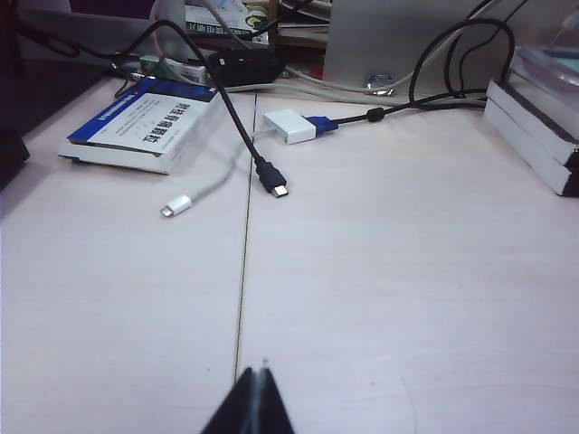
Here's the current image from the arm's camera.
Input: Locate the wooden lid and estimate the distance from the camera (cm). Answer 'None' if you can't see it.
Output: None
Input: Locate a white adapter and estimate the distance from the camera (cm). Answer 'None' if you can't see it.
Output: (x=291, y=126), 47.5cm
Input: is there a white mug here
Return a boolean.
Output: False
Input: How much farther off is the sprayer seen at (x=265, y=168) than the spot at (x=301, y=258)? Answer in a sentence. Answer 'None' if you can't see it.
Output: None
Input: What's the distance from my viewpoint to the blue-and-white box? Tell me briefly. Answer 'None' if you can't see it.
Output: Around 42.8cm.
